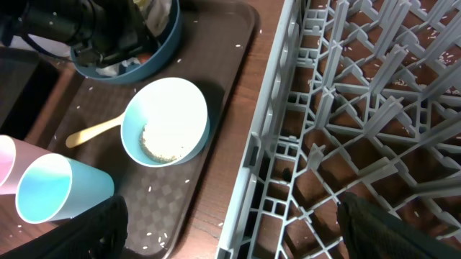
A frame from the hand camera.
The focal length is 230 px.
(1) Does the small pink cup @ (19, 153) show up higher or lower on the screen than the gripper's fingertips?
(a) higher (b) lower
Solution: a
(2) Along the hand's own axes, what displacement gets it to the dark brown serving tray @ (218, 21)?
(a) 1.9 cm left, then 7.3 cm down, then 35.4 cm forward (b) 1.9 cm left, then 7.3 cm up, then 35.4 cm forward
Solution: b
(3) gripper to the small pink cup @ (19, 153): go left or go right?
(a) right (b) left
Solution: b
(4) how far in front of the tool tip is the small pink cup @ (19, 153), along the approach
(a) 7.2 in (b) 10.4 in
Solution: a
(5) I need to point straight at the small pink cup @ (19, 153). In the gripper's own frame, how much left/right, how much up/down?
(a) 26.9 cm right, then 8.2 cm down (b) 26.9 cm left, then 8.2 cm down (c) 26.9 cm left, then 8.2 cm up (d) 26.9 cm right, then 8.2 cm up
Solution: b
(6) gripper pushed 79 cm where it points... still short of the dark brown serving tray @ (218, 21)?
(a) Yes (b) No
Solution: b
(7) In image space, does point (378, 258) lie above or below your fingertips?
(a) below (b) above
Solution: a
